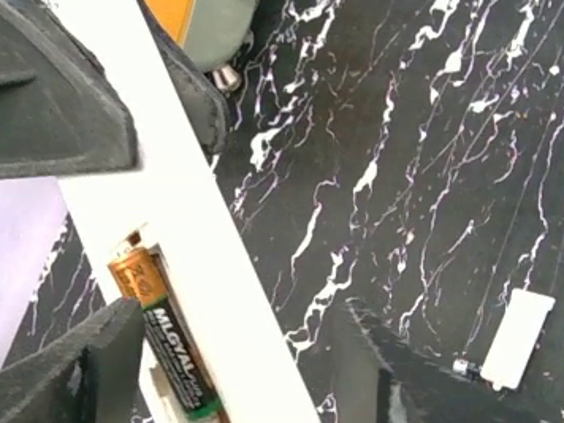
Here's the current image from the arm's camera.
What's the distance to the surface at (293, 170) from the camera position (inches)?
Around 23.6 in.
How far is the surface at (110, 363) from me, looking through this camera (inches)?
The depth is 4.4 in.
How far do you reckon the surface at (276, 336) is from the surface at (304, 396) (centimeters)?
Looks like 1.5 cm.
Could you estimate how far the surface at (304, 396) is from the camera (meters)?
I'd estimate 0.151 m.
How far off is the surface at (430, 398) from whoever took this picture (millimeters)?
Its depth is about 90 mm.
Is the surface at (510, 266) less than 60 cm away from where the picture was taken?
yep
